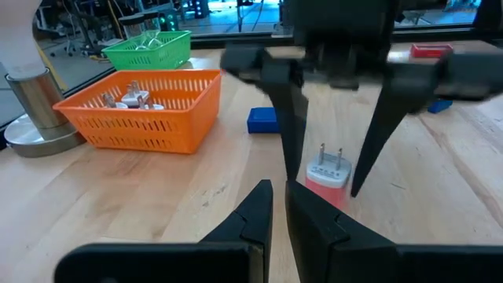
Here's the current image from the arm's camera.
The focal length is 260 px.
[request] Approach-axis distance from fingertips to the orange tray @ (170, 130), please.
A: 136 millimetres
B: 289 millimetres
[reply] A
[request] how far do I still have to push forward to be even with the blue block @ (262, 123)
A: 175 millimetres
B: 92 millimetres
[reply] A
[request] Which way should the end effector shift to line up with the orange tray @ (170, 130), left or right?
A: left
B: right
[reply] A
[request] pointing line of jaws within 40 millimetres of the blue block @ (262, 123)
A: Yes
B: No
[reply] A
